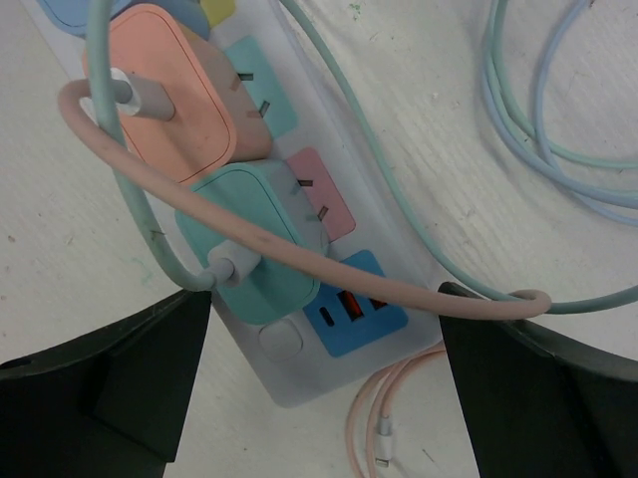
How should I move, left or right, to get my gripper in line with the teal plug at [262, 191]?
left
